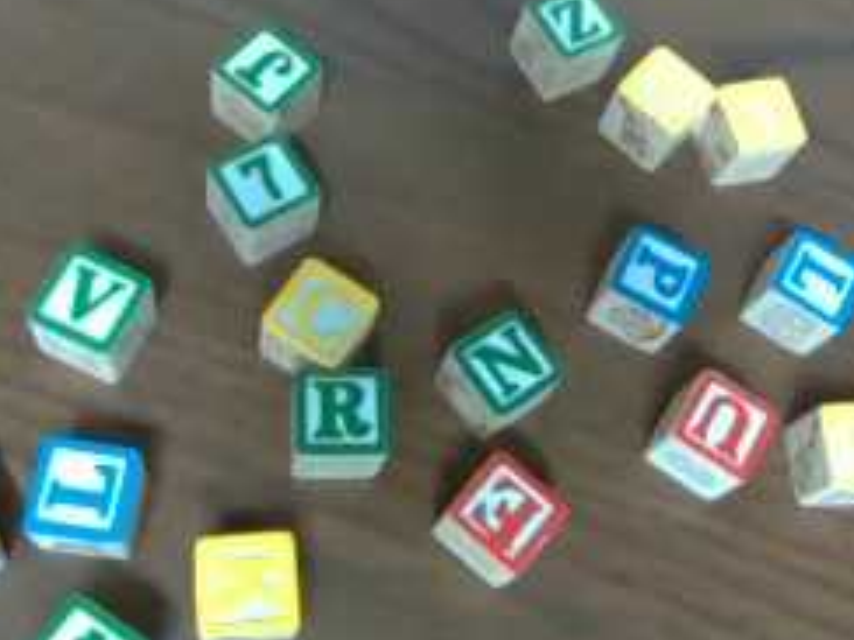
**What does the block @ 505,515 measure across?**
Approx. 3.0 cm.

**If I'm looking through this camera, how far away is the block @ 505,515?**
Approx. 36.3 cm.

